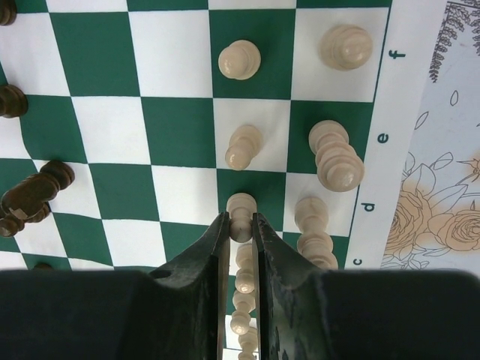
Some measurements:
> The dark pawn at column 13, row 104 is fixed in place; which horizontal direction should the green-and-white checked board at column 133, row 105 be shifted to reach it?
left
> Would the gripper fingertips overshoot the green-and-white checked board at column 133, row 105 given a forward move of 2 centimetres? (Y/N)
N
